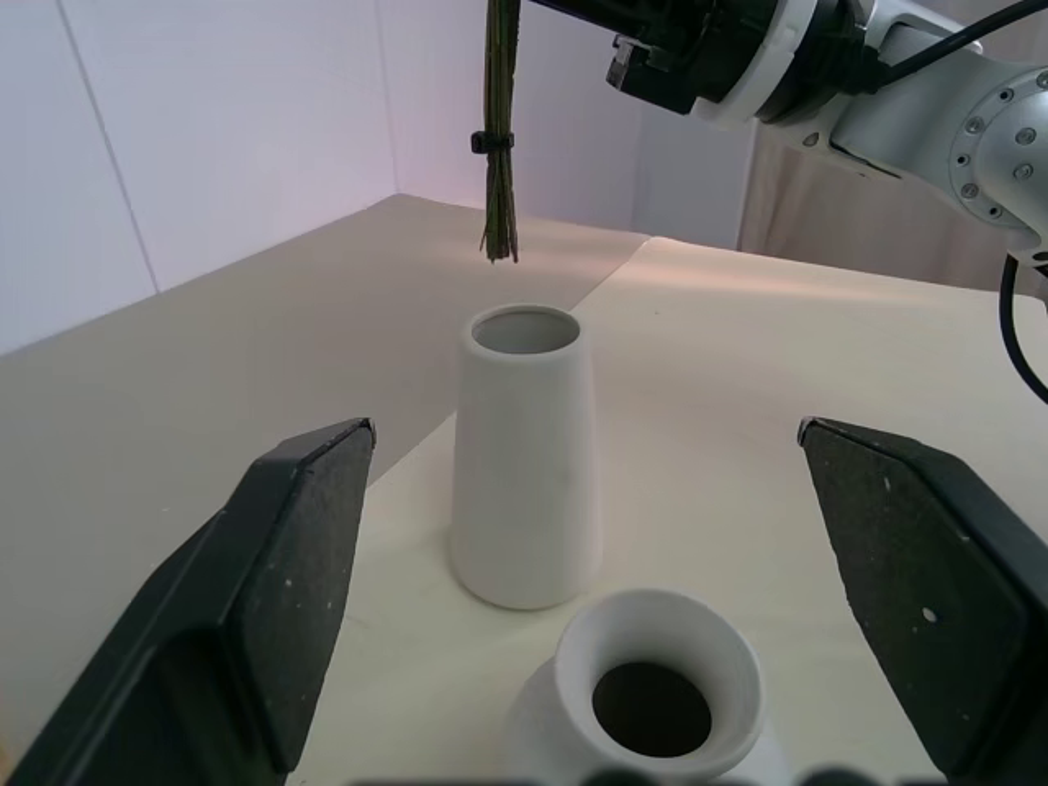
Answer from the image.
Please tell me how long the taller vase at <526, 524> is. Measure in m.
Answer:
0.141 m
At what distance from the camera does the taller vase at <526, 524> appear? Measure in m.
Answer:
0.285 m
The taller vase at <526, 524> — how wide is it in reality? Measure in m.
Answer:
0.063 m
